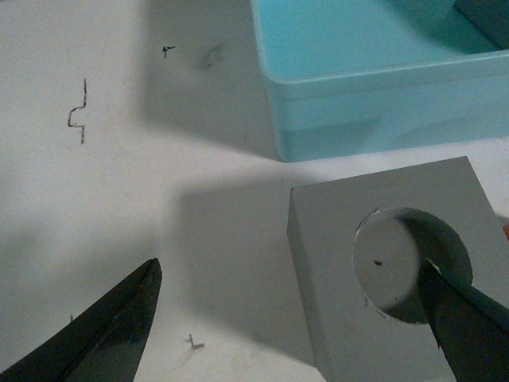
Where's the cube at (335, 223) relative to the claw, left or right? Answer in a sentence.

That's right.

how far is the hand from the box at (382, 111) at the finger tips
Answer in a sentence.

It measures 12.7 cm.

distance camera the cube at (335, 223)
Tell me briefly.

Around 14.4 cm.

